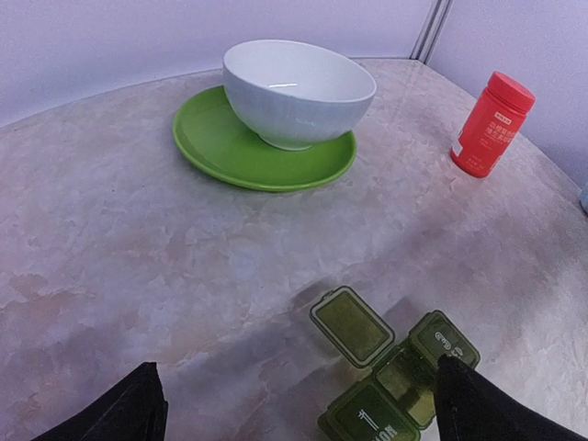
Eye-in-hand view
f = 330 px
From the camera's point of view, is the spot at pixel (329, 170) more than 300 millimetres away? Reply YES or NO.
NO.
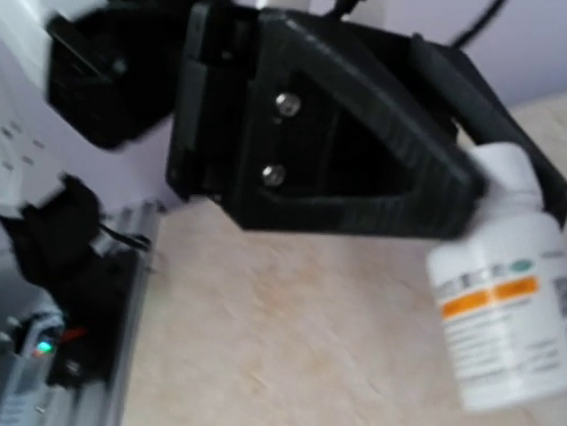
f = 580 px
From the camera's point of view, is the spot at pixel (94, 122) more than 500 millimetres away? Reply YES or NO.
NO.
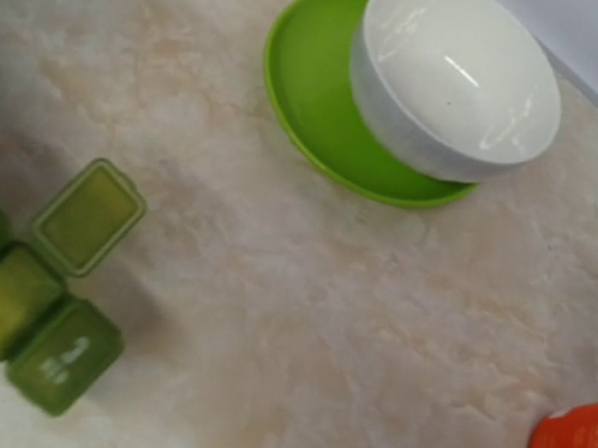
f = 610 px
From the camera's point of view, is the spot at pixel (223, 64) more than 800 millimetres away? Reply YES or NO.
NO.
